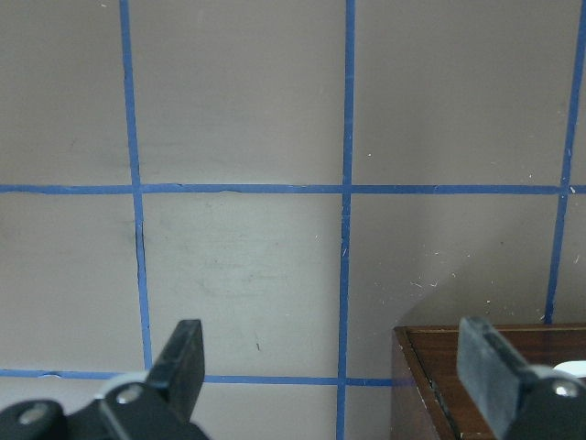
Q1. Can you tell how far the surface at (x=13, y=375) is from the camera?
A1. 0.54 m

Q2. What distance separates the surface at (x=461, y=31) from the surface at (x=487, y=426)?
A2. 0.38 m

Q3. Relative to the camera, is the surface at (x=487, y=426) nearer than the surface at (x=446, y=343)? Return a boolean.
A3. True

